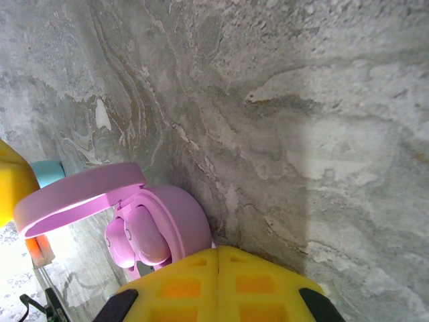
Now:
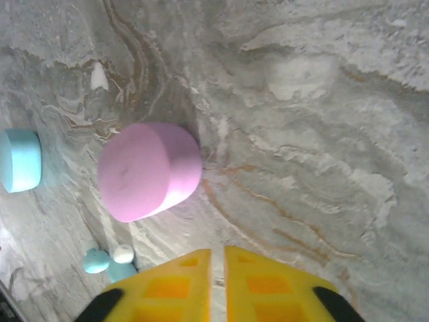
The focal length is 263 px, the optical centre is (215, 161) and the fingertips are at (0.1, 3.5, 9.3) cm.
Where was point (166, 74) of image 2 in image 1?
[163, 121]
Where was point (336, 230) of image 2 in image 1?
out of view
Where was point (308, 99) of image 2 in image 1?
[346, 184]
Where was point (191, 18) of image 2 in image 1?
[183, 53]
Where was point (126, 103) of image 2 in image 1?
[128, 148]
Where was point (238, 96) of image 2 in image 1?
[247, 161]
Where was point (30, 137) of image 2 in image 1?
[56, 168]
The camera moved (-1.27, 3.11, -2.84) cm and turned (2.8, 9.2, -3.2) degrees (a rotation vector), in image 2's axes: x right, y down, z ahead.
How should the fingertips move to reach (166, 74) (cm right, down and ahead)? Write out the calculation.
Match in image 1: (163, 121)
Lens distortion: small
With the camera's turn undone = (163, 121) rotated by (-2.8, -9.2, 3.2) degrees = (120, 128)
Shift in y = 128 - 74 = 54 px
Pixels from centre = 128 - 161 = -33 px
Depth = (focal length * move down - pixels from centre * move ahead) / shift = (263 * 3.11 - (-33) * (-2.84)) / 54 = (817.93 - 93.72) / 54 = 724.21 / 54 = 13.4 cm
Right of the camera = (x - centre x) * depth / focal length = (166 - 215) * 13.4 / 263 = -2.5 cm
Down from the camera = (y - centre y) * depth / focal length = (74 - 161) * 13.4 / 263 = -4.4 cm
From the fingertips = (right, down, depth) - fingertips = (-2.5, -4.4, 13.4) - (0.1, 3.5, 9.3) = (-2.6, -7.9, 4.1) cm
Between the fingers? no
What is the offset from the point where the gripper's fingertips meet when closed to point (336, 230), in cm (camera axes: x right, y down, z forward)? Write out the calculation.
Match in image 1: out of view, so can't triangulate
Depth by eye ≈ 9.0 cm
Right of the camera = (x - centre x) * depth / focal length = (336 - 215) * 9.0 / 263 = 4.1 cm
Down from the camera = (y - centre y) * depth / focal length = (230 - 161) * 9.0 / 263 = 2.4 cm
From the fingertips = (right, down, depth) - fingertips = (4.1, 2.4, 9.0) - (0.1, 3.5, 9.3) = (4.0, -1.1, -0.3) cm
Between the fingers? maybe
